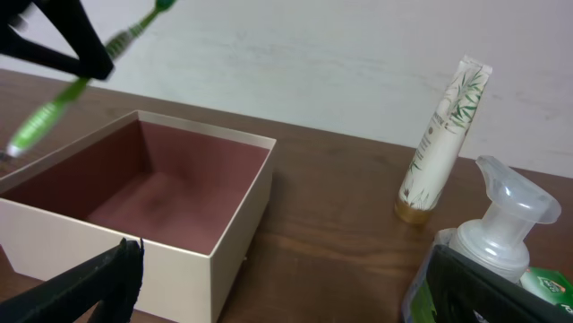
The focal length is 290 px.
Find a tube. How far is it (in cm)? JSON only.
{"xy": [431, 166], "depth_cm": 33.5}
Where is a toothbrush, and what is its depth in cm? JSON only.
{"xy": [42, 120], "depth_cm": 18.6}
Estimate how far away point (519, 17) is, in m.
0.450
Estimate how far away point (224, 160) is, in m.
0.375
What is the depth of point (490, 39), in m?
0.471
